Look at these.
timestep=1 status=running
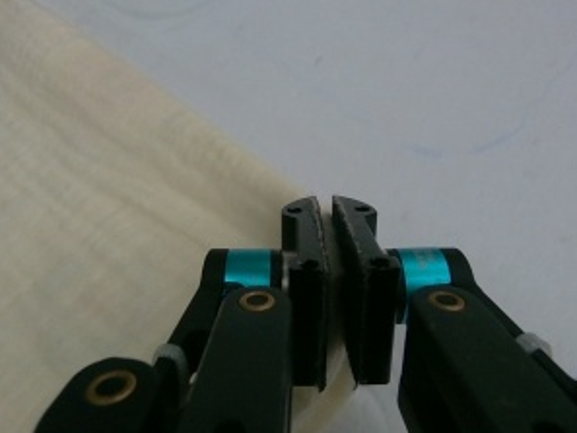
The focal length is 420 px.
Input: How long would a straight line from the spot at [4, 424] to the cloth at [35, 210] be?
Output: 0.062 m
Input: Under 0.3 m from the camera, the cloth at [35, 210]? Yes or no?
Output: Yes
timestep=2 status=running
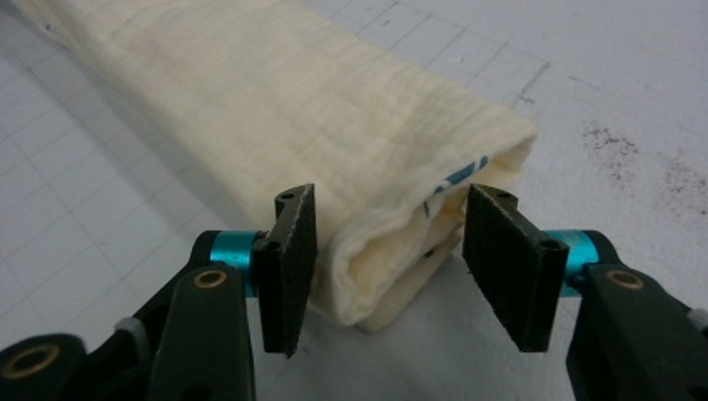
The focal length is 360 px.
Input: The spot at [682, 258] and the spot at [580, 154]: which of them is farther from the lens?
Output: The spot at [580, 154]
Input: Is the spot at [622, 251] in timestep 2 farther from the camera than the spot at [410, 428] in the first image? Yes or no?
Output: Yes
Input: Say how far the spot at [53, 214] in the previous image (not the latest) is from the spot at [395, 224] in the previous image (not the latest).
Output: 0.108 m
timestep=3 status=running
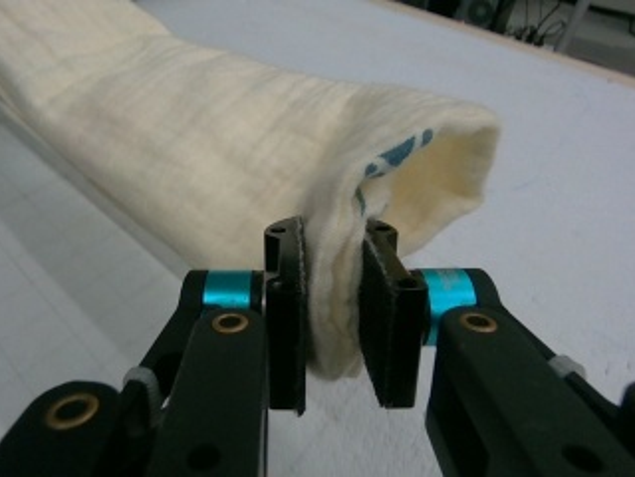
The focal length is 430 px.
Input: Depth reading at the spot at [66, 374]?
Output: 0.158 m
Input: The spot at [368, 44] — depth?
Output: 0.381 m
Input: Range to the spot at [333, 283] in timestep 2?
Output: 0.081 m
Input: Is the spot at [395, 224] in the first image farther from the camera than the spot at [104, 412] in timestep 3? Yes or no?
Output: Yes
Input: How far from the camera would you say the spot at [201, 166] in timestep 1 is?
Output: 0.129 m
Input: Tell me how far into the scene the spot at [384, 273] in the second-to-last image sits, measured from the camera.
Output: 0.085 m
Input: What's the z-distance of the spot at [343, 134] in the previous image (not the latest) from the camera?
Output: 0.113 m
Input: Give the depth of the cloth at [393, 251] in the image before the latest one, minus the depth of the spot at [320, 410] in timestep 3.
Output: -0.074 m
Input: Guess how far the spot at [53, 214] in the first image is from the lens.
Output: 0.131 m
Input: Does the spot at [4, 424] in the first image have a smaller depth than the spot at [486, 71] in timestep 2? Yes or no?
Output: Yes
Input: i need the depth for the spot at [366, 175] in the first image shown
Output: 0.144 m
